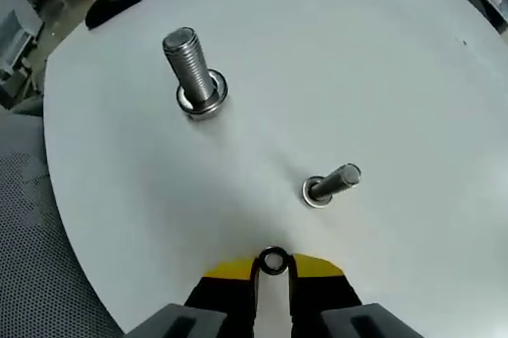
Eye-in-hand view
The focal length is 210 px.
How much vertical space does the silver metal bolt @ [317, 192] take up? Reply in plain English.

I'd say 60 mm.

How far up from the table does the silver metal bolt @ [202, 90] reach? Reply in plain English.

Its top is 66 mm up.

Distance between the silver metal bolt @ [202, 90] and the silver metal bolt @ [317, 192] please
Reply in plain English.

They're about 93 mm apart.

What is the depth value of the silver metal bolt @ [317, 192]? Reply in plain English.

Close to 114 mm.

